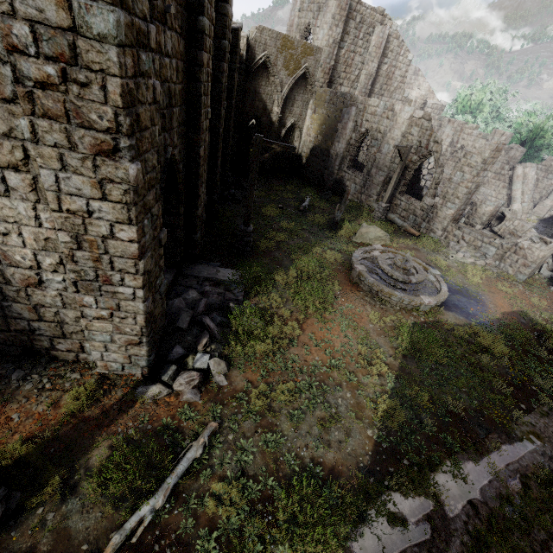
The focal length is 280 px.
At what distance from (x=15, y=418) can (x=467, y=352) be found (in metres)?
12.2

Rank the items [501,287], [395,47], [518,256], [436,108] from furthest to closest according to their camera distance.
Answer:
[436,108], [395,47], [518,256], [501,287]

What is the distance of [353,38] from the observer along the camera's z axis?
22.9 m

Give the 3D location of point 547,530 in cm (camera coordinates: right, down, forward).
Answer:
(534, 500, 545)

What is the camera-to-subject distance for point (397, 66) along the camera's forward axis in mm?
26672

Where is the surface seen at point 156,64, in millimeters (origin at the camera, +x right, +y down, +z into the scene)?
(-2313, -4100, 5344)

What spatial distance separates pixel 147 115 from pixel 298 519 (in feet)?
23.9

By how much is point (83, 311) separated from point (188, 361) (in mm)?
2702

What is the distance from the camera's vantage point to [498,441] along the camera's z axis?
685 cm

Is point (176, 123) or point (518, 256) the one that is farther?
point (518, 256)

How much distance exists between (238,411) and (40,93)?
6486 millimetres

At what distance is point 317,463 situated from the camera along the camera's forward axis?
5.71m

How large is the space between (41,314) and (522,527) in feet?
34.8

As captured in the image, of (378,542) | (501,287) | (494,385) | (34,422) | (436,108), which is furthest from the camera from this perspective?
(436,108)

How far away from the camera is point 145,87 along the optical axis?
411 centimetres

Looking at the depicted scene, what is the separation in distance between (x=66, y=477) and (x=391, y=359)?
8115mm

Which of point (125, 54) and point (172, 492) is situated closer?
point (125, 54)

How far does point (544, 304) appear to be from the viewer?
12.6 metres

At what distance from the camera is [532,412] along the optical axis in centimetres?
774

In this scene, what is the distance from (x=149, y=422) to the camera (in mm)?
5867

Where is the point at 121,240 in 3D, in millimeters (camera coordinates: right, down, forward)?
(-2607, -603, 4648)

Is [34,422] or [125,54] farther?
[34,422]

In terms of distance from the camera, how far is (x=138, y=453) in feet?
17.1
